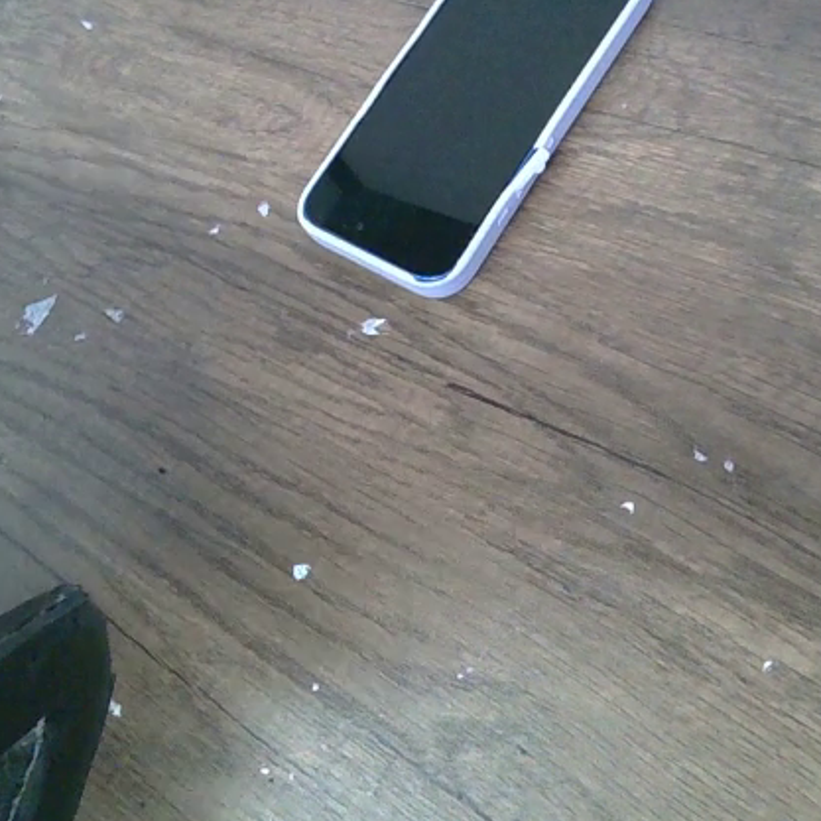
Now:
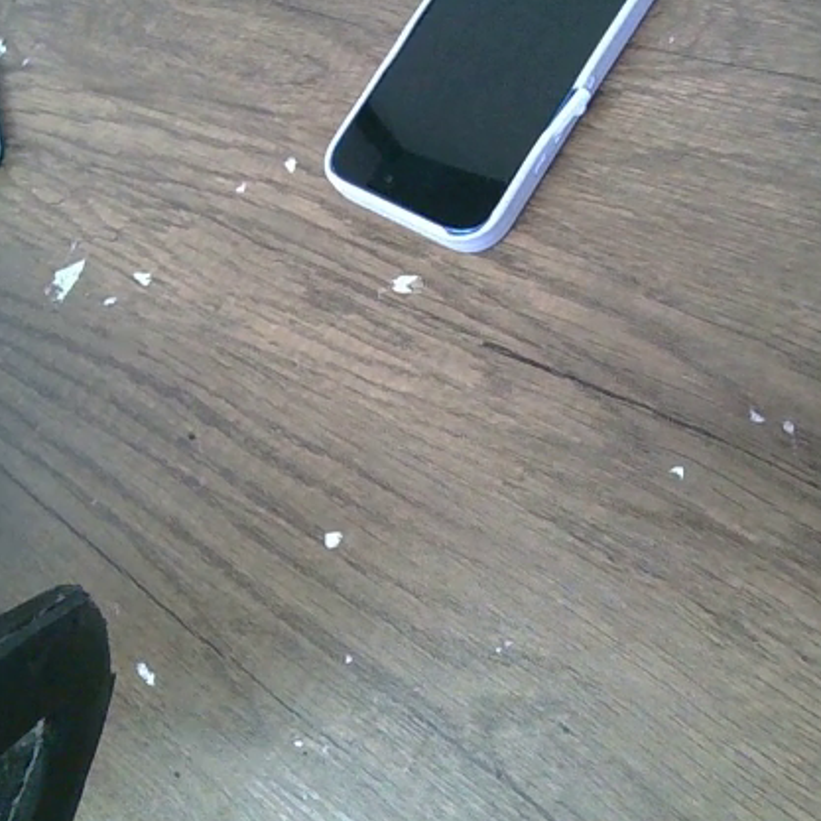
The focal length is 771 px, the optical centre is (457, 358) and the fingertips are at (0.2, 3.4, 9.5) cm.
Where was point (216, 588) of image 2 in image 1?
[184, 619]
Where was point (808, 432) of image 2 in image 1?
[746, 470]
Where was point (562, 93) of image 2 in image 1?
[523, 151]
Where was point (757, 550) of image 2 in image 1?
[700, 580]
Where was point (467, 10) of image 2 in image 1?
[436, 70]
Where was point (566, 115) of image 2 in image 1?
[526, 172]
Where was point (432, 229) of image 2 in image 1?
[400, 275]
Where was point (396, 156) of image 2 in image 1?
[367, 204]
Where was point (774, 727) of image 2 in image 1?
[716, 745]
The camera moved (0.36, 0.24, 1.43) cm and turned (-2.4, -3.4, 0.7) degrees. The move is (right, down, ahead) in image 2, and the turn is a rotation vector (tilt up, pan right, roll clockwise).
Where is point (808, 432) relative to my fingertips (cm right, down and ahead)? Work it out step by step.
In image 1: (746, 470)
Lens distortion: small
With the camera's turn undone = (746, 470) rotated by (2.4, 3.4, -0.7) degrees = (799, 436)
Shift in x = 799 - 808 = -9 px, too small to triangulate
Depth: about 19.7 cm
Right of the camera = (x - centre x) * depth / focal length = (808 - 457) * 19.7 / 771 = 9.0 cm
Down from the camera = (y - centre y) * depth / focal length = (432 - 358) * 19.7 / 771 = 1.9 cm
Offset = (right, down, depth) - fingertips = (9.0, 1.9, 19.7) - (0.2, 3.4, 9.5) = (8.8, -1.5, 10.2) cm
Would closing now pinch that exact spot? no
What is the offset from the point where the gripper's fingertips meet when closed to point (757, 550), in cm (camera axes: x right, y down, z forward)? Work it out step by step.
In image 1: (700, 580)
Lens distortion: small
With the camera's turn undone = (700, 580) rotated by (2.4, 3.4, -0.7) degrees = (751, 546)
Shift in x = 751 - 757 = -6 px, too small to triangulate
Depth: about 19.2 cm
Right of the camera = (x - centre x) * depth / focal length = (757 - 457) * 19.2 / 771 = 7.5 cm
Down from the camera = (y - centre y) * depth / focal length = (550 - 358) * 19.2 / 771 = 4.8 cm
Offset = (right, down, depth) - fingertips = (7.5, 4.8, 19.2) - (0.2, 3.4, 9.5) = (7.3, 1.4, 9.7) cm
Would closing now pinch that exact spot? no
